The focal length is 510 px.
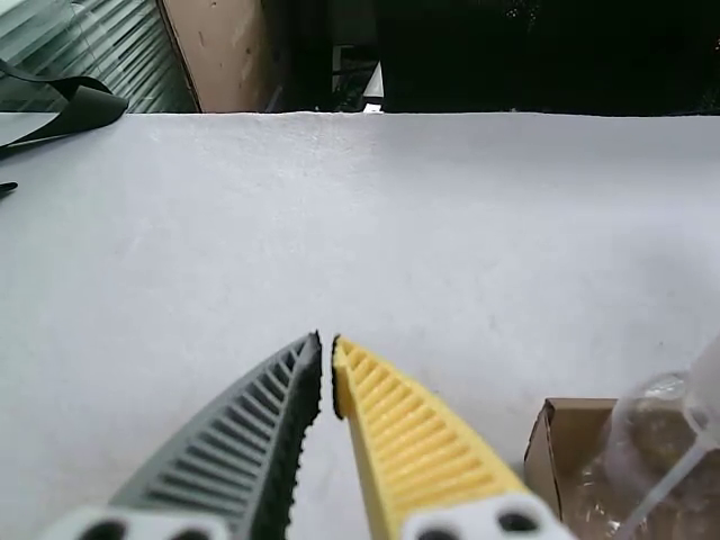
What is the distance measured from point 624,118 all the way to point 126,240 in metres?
0.35

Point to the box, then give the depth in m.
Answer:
(568, 444), 0.178 m

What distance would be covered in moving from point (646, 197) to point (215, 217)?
266mm

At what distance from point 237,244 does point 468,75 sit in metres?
0.30

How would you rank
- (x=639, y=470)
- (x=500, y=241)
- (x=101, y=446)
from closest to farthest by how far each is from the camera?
(x=639, y=470) < (x=101, y=446) < (x=500, y=241)

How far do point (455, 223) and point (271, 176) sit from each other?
0.422ft

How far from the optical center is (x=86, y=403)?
9.34 inches

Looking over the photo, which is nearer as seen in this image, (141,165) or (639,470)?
(639,470)

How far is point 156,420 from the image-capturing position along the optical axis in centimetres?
23.0

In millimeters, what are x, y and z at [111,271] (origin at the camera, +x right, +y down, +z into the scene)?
(-143, 1, 292)

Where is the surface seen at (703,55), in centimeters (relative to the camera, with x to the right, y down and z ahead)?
(30.3, -19.0, 44.7)

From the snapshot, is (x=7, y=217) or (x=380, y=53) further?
(x=380, y=53)

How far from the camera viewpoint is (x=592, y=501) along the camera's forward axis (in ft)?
0.55

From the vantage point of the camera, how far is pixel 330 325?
0.854 feet

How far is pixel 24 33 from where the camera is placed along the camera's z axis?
57.8 centimetres

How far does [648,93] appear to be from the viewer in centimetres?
47.8

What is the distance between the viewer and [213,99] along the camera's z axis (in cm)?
78.9

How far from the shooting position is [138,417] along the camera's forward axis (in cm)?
23.1
